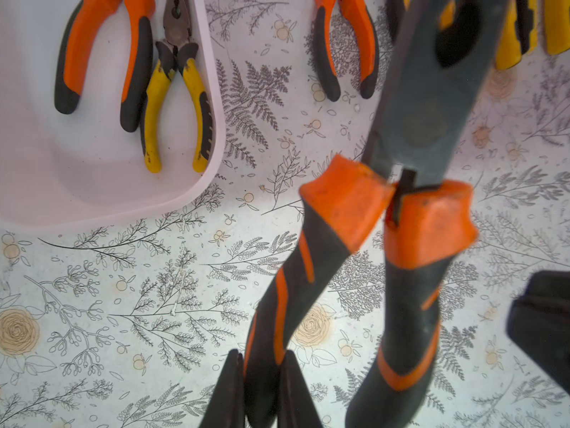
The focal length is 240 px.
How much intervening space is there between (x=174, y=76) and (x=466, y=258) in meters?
0.303

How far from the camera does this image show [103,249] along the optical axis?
189 millimetres

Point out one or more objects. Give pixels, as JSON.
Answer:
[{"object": "box", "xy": [83, 215]}]

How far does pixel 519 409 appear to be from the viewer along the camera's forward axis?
25.3 centimetres

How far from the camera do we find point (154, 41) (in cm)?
19.2

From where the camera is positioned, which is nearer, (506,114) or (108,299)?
(108,299)

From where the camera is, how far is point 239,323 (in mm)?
208

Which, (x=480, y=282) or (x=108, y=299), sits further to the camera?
(x=480, y=282)

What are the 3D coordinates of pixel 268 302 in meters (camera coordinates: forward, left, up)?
(0.070, 0.005, -0.025)

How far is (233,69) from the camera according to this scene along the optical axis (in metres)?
0.201

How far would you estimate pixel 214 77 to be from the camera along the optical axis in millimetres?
145

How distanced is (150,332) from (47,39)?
23.5 centimetres

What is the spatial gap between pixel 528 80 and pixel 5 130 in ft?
1.413

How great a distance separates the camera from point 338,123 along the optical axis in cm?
21.6

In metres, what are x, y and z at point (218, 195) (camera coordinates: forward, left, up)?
(0.202, 0.057, 0.015)

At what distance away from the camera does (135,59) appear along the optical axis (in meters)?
0.182

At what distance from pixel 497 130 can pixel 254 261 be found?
252 millimetres
